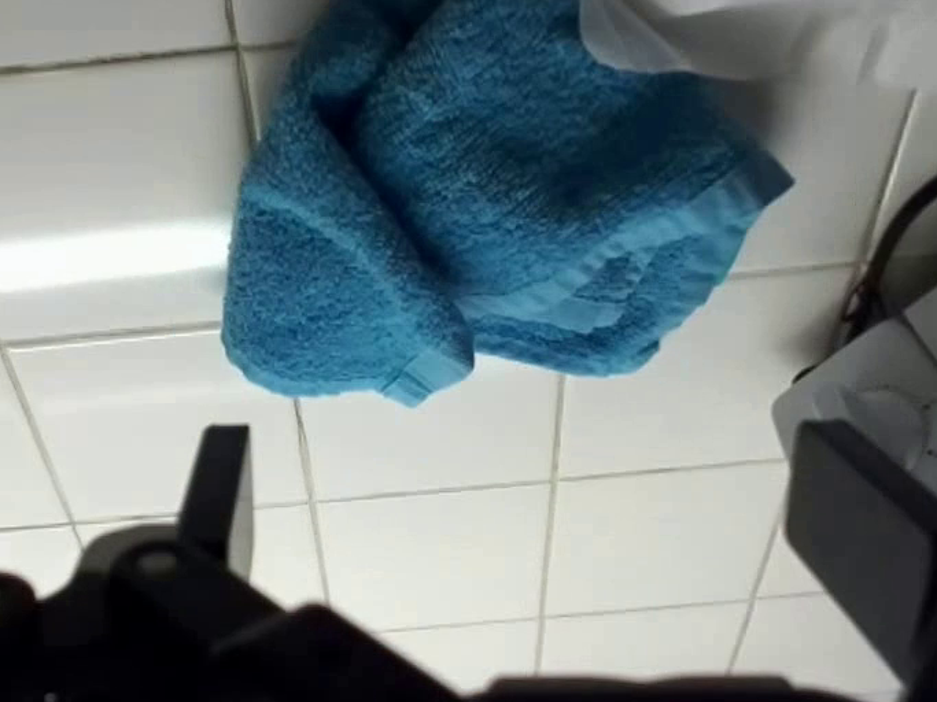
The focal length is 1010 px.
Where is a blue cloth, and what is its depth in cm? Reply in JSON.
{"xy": [508, 163], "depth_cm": 30.7}
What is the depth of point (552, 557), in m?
0.502
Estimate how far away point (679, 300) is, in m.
0.347
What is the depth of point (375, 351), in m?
0.352
